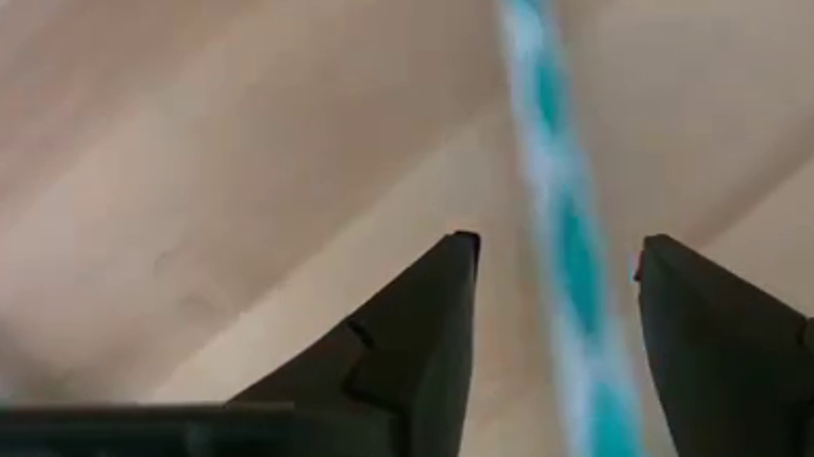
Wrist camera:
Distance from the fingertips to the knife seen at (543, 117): 3.3 cm.
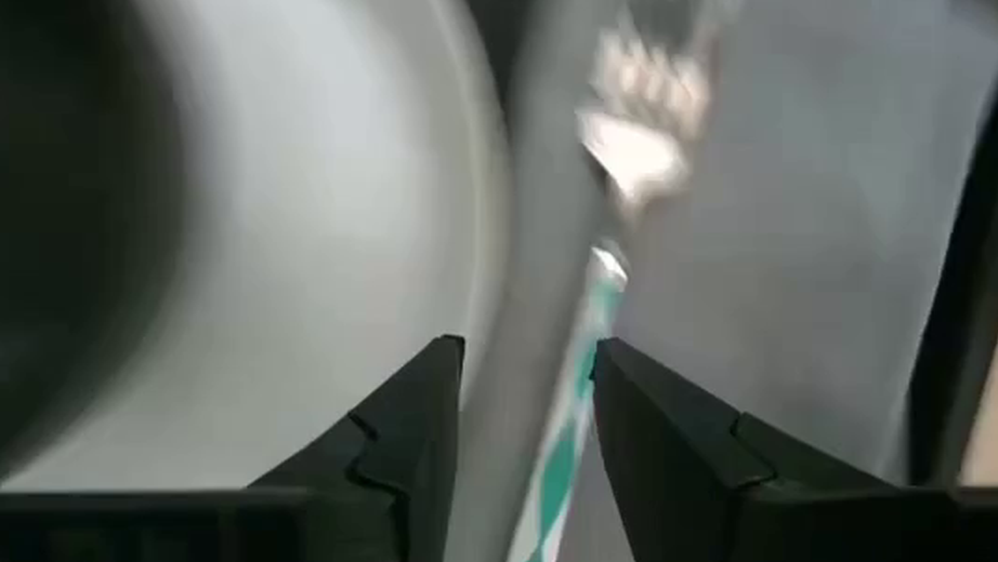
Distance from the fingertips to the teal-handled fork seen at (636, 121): 8.8 cm.
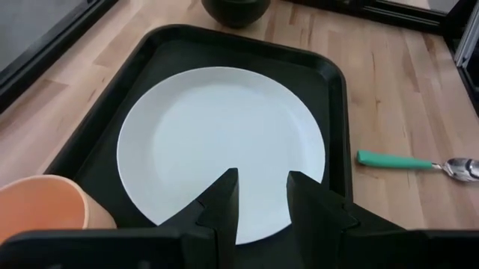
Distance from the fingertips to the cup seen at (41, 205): 21.4 cm.
